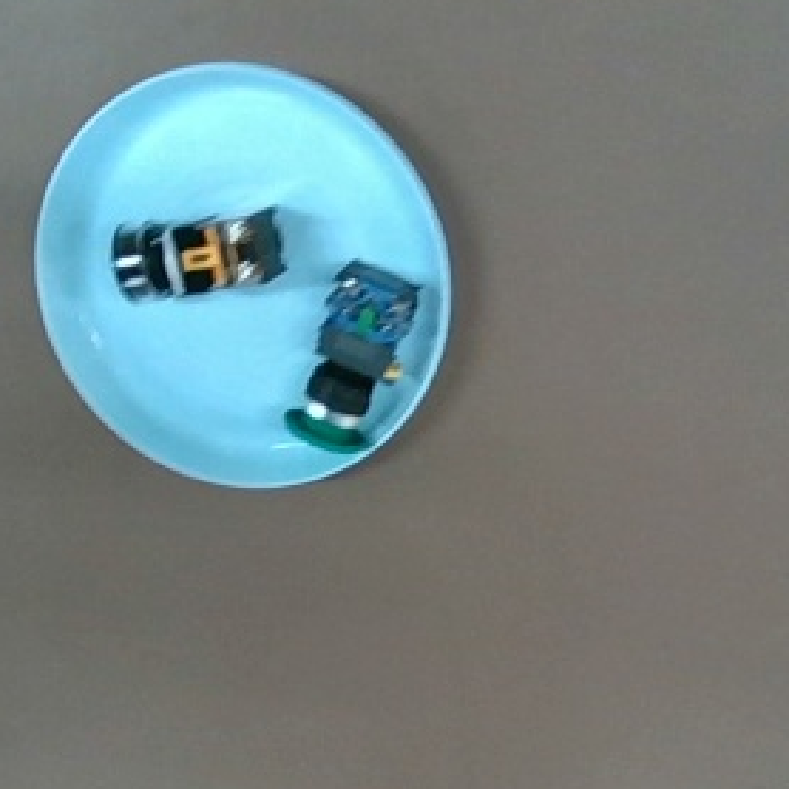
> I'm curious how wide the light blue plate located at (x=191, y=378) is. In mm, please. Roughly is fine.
184mm or so.
